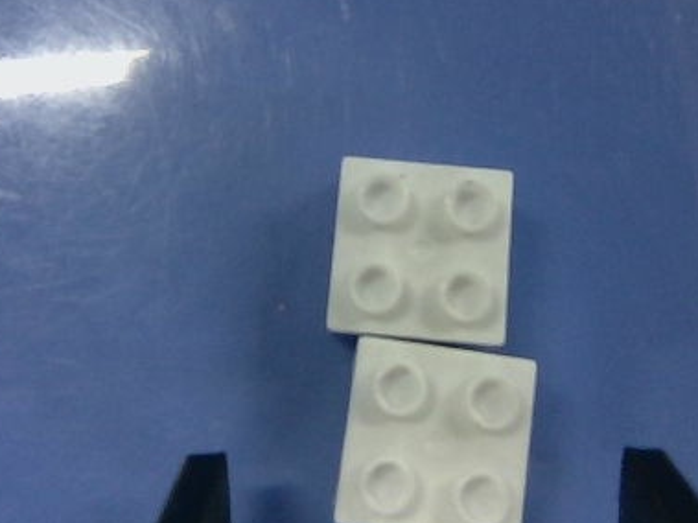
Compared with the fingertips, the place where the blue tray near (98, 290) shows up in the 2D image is higher.
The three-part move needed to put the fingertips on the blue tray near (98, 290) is 6 cm left, 3 cm up and 2 cm forward.
